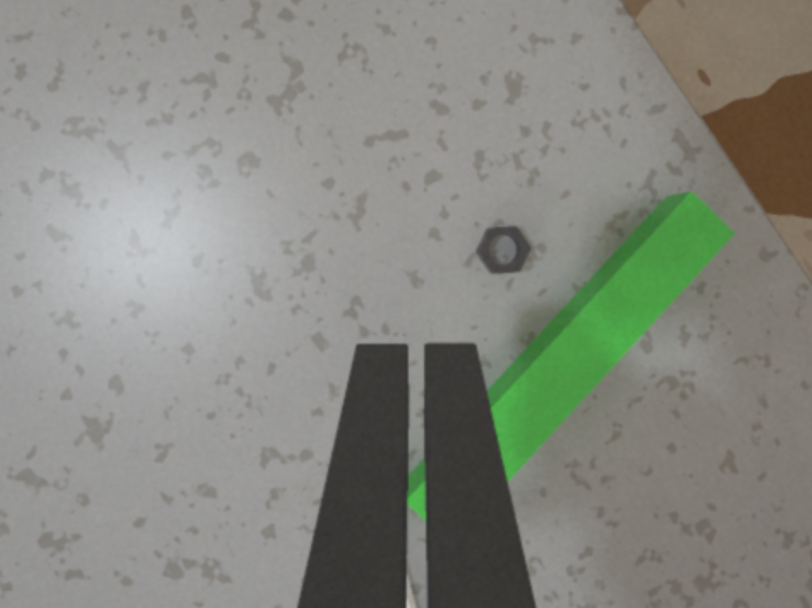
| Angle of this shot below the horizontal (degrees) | 85° |
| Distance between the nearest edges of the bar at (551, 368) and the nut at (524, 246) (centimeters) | 2 centimeters |
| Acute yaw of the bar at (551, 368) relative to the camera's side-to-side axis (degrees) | 47° |
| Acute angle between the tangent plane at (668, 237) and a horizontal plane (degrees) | 0° |
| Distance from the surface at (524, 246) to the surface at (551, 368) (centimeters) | 4 centimeters |
